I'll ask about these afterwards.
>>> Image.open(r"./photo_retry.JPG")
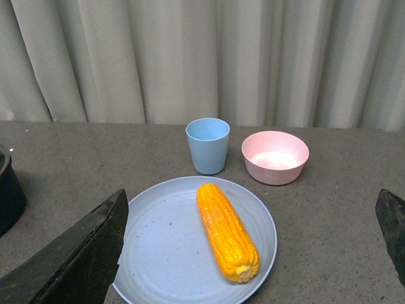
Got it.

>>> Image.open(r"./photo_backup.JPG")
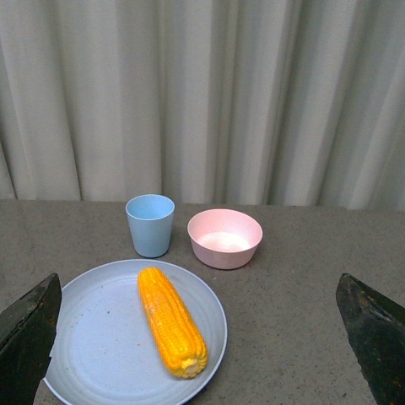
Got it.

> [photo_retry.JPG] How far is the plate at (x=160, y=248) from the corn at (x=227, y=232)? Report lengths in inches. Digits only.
4.0
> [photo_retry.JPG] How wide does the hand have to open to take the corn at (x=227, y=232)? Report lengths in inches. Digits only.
2.0
